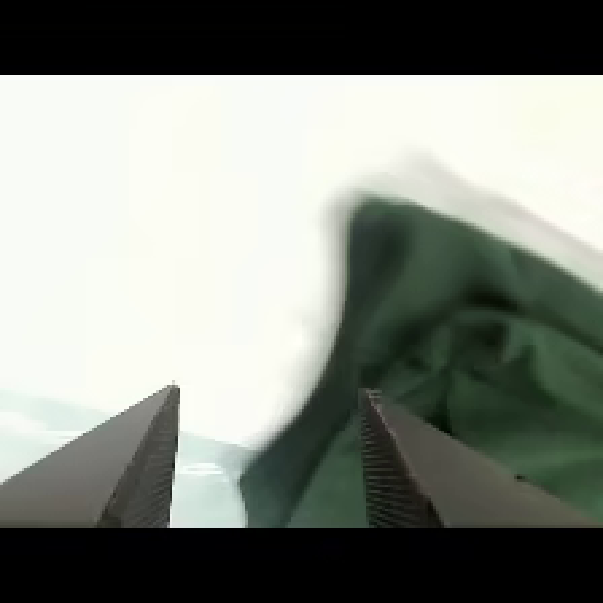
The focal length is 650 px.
Camera-to-point at (270,203) range? Roughly is fine.

around 286 mm

Camera-to-point at (335,456) range? Roughly is fine.

around 355 mm

Camera-to-point at (410,367) range? Roughly is fine.

around 348 mm

